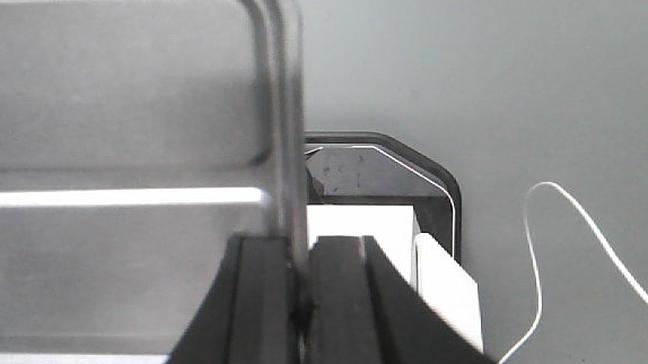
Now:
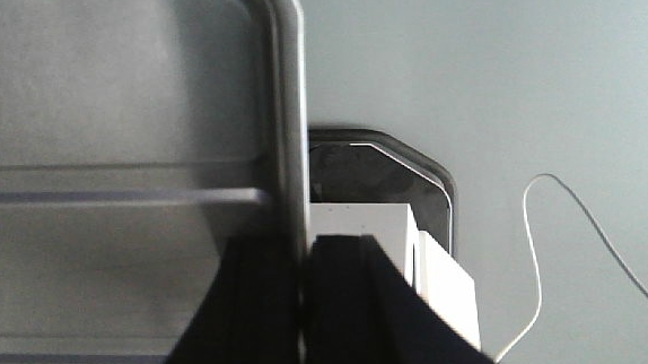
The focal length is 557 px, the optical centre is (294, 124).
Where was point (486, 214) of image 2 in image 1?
[486, 219]
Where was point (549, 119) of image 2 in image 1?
[552, 125]
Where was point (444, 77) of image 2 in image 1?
[447, 80]
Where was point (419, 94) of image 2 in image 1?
[422, 97]
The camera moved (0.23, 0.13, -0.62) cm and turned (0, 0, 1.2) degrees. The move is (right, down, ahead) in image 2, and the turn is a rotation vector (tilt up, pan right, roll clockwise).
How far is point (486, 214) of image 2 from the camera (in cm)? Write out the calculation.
Same point in image 1: (486, 219)
Lens distortion: small
Without the rotation = (486, 219) rotated by (0, 0, -1.2) degrees = (488, 215)
Parallax in x = 488 - 486 = 2 px, too small to triangulate
Estimated depth ≈ 103.9 cm
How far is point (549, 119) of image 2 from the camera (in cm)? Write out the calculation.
Same point in image 1: (552, 125)
Lens distortion: small
Without the rotation = (552, 125) rotated by (0, 0, -1.2) degrees = (552, 120)
Parallax in x = 552 - 549 = 3 px, too small to triangulate
Estimated depth ≈ 94.8 cm
